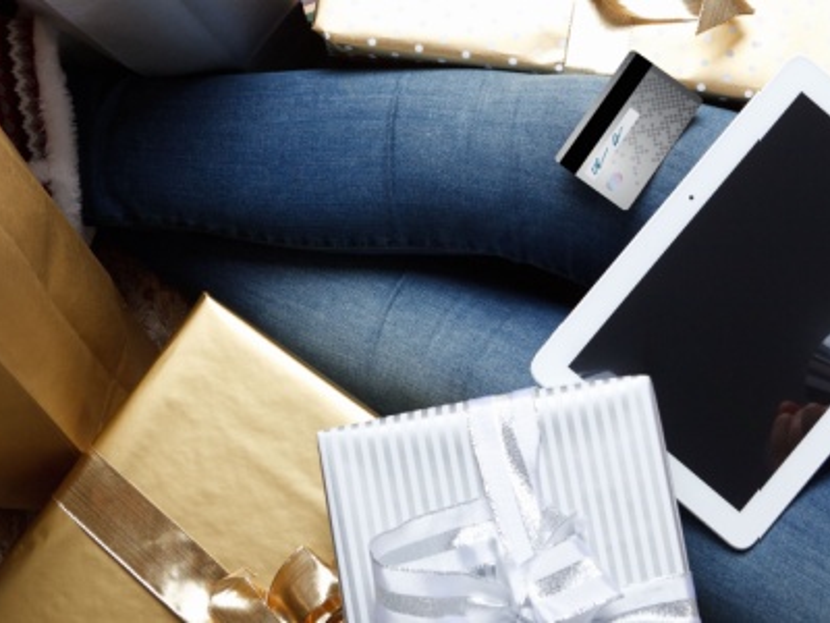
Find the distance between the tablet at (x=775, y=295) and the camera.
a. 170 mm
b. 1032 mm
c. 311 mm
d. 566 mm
b
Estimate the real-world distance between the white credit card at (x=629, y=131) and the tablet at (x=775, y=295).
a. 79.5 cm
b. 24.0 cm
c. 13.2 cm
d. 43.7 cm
c
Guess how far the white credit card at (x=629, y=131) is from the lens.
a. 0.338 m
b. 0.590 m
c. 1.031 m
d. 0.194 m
c
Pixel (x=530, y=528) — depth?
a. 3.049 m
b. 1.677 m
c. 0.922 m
c
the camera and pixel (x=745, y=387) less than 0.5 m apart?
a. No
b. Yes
a
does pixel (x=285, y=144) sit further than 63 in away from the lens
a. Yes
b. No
b
